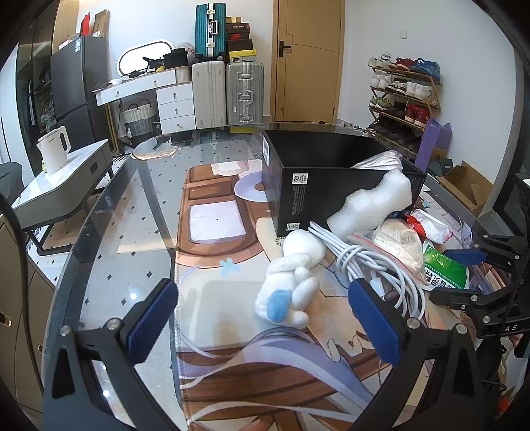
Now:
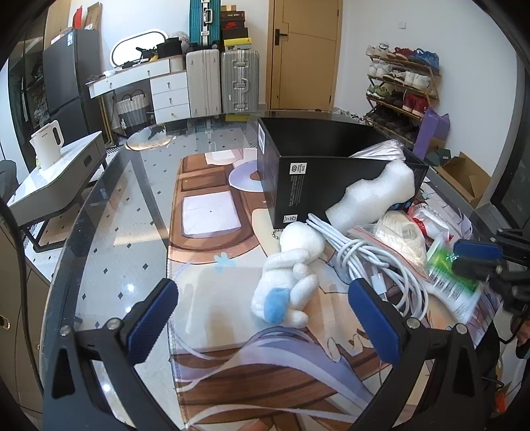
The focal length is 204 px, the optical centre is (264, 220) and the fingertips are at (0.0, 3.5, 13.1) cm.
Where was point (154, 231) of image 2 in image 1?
[159, 240]
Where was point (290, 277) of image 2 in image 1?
[292, 279]
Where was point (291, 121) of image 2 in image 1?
[295, 133]
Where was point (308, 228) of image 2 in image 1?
[310, 235]
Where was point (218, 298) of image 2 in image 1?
[223, 300]
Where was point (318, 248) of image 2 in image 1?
[319, 253]
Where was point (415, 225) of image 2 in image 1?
[414, 232]
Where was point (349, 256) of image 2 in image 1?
[348, 260]
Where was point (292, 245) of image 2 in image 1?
[294, 250]
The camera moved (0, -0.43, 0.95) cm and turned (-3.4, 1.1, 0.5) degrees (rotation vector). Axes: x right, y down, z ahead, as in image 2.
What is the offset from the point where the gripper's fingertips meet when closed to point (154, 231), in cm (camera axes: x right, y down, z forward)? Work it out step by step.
Same point in image 1: (159, 240)
Lens distortion: too large to triangulate
Depth ≈ 18.8 cm
Right of the camera ≈ -11.3 cm
Down from the camera ≈ 1.1 cm
Offset = (right, down, depth) - fingertips = (-11.3, 1.1, 18.8) - (0.0, 3.5, 13.1) = (-11.3, -2.4, 5.7) cm
Between the fingers? no
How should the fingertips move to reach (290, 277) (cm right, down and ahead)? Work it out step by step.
Same point in image 1: (292, 279)
Lens distortion: small
Corrected for the turn = (292, 279) rotated by (3.4, -1.1, -0.5) degrees = (288, 266)
Shift in y = 266 - 277 = -11 px
Pixels from centre = 266 - 220 = 46 px
Depth = (focal length * move down - pixels from centre * move ahead) / shift = (204 * (-0.43) - 46 * 0.95) / (-11) = (-87.72 - 43.7) / (-11) = -131.42 / (-11) = 11.9 cm
Right of the camera = (x - centre x) * depth / focal length = (290 - 264) * 11.9 / 204 = 1.5 cm
Down from the camera = (y - centre y) * depth / focal length = (277 - 220) * 11.9 / 204 = 3.3 cm
Offset = (right, down, depth) - fingertips = (1.5, 3.3, 11.9) - (0.0, 3.5, 13.1) = (1.5, -0.2, -1.2) cm
Between the fingers? yes
